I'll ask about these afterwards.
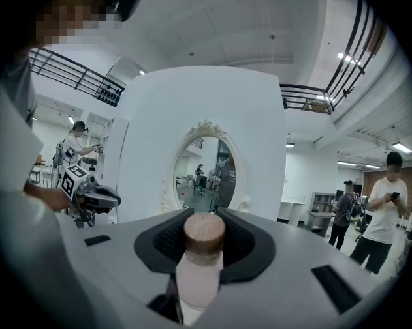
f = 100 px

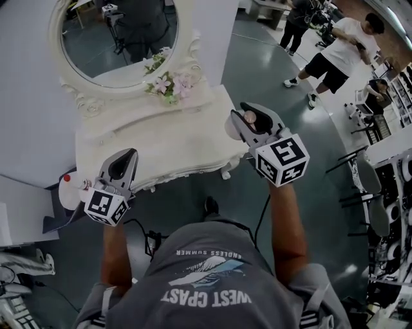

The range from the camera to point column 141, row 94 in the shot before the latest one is 50.8 in.
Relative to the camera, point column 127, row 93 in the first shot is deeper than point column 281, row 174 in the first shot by 51.8 in.
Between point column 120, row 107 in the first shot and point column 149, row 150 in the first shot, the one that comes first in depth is point column 149, row 150 in the first shot.
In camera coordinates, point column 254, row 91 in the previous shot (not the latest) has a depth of 20.3 in.
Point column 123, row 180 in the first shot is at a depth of 44.5 in.
